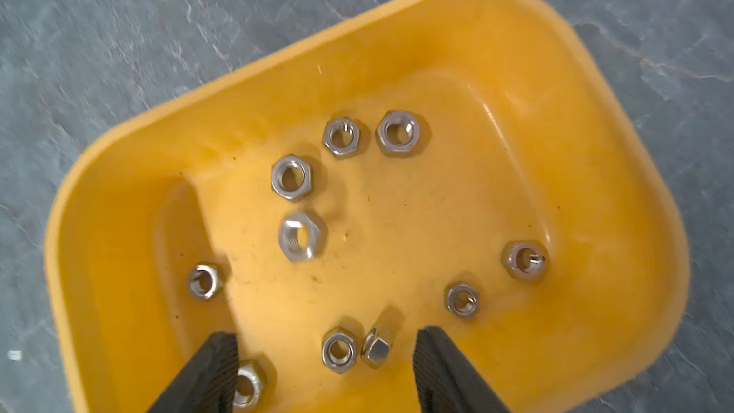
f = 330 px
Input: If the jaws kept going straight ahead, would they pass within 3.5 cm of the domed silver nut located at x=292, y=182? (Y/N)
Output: Y
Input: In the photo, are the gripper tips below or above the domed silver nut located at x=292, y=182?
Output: below
